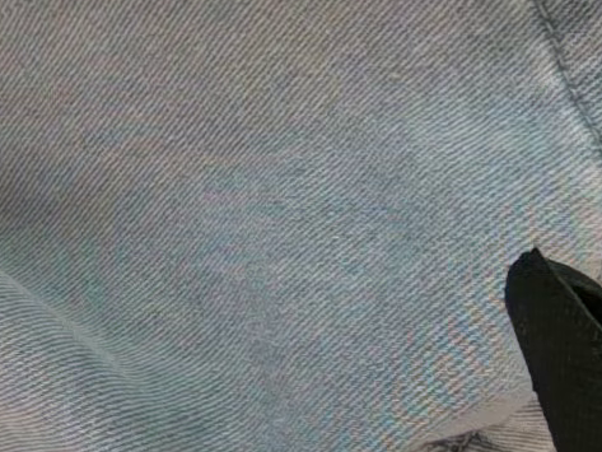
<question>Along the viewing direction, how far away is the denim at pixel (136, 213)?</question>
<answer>Around 202 millimeters</answer>
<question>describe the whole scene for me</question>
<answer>Faded blue-grey denim fills almost the entire view, with diagonal twill lines and a few soft folds. A seam runs down the upper right corner. A black gripper finger pokes in from the lower right, next to a small pale patch at the bottom edge.</answer>
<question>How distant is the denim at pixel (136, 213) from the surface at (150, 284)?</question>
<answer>Around 18 millimeters</answer>
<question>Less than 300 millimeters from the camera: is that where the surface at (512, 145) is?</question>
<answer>Yes</answer>
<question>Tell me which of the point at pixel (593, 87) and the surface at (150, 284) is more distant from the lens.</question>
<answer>The surface at (150, 284)</answer>
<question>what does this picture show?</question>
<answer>A close-up of light, faded denim fabric with a black gripper finger at the lower right.</answer>
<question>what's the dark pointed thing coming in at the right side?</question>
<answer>a gripper finger</answer>
